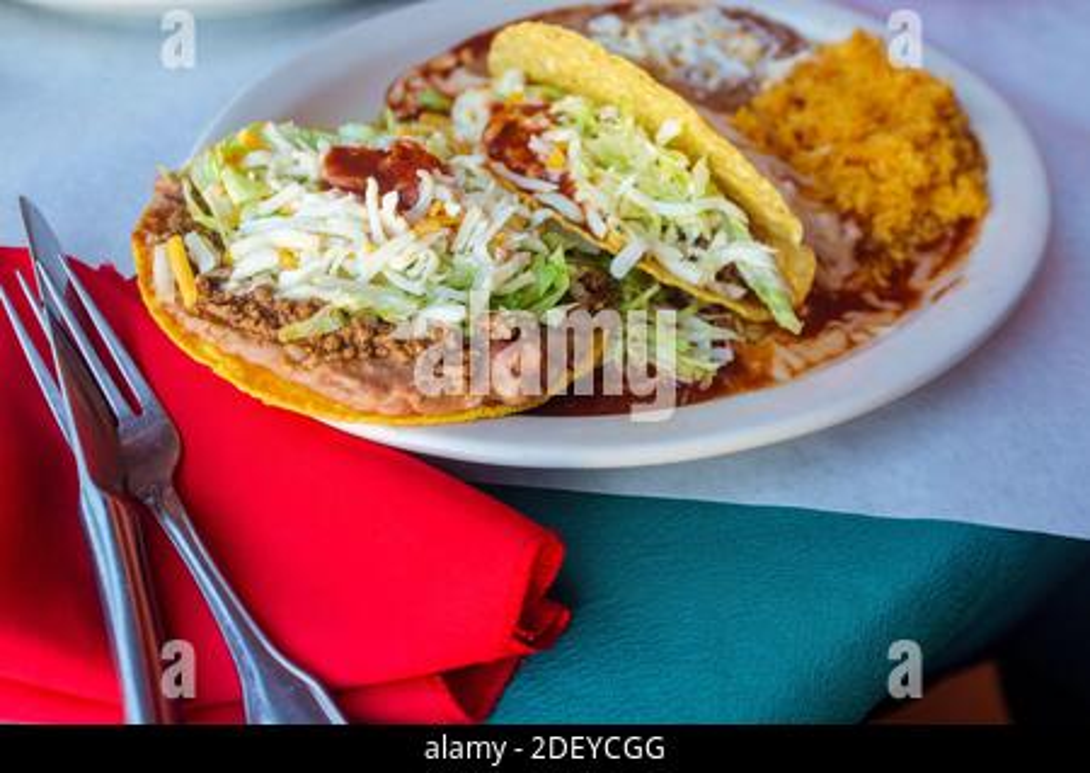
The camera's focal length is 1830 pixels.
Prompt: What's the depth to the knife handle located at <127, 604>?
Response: 45.8 cm

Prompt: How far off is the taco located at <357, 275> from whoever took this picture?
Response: 53.1 cm

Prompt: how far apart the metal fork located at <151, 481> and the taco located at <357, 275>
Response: 8.6 cm

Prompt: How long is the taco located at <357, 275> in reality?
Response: 13.9 cm

